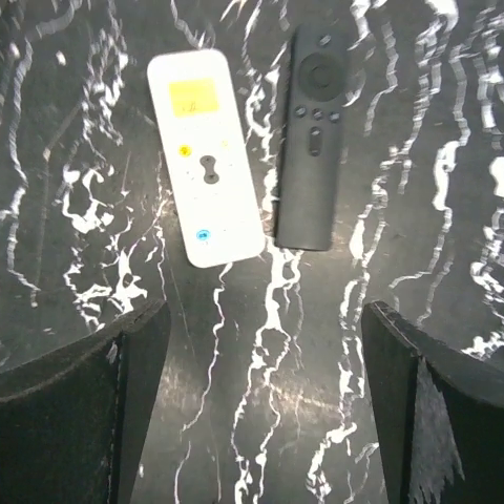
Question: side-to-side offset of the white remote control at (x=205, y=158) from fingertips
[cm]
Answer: 4.1 centimetres left, roughly.

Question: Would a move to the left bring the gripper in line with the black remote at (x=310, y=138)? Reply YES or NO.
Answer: NO

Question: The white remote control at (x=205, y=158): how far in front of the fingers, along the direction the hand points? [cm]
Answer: 14.4 centimetres or so.

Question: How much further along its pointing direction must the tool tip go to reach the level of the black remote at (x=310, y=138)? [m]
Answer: 0.173 metres ahead.

